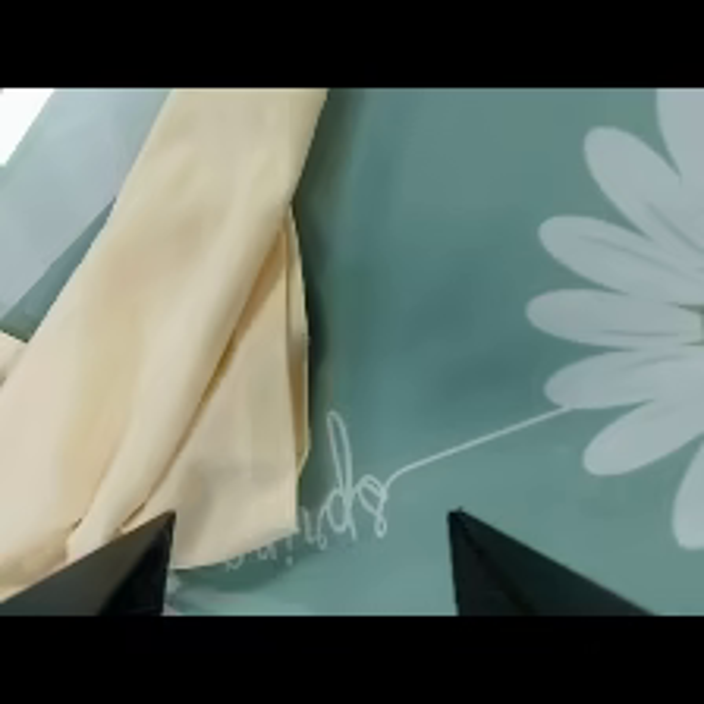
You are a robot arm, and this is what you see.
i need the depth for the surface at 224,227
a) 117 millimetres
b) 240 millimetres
b)
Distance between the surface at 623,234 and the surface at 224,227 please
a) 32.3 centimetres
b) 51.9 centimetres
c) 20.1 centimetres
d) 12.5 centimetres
d)
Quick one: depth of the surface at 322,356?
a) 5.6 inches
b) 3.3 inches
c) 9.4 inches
c)
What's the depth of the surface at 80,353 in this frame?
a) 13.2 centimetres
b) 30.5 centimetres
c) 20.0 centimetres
b)
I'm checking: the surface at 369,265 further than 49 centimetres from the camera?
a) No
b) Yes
a)
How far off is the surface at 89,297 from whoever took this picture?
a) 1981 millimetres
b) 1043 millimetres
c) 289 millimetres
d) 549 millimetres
c)
